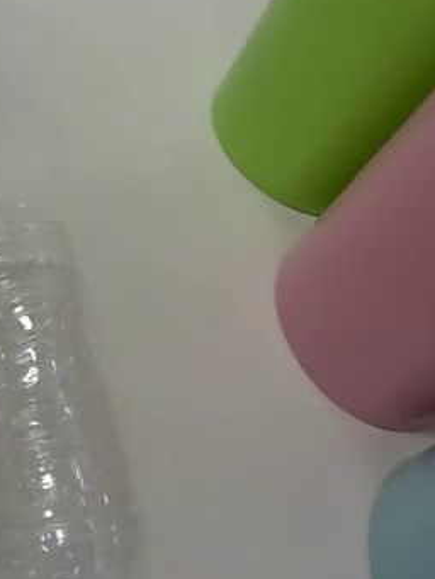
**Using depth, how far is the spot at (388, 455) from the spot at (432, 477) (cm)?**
6.0 centimeters

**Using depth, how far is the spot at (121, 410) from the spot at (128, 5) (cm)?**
35.3 centimeters

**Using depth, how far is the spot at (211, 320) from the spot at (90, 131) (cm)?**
15.3 centimeters

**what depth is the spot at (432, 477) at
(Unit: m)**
0.355 meters

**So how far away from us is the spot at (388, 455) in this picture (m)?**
0.414 meters

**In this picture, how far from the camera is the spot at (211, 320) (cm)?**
40.6 centimeters

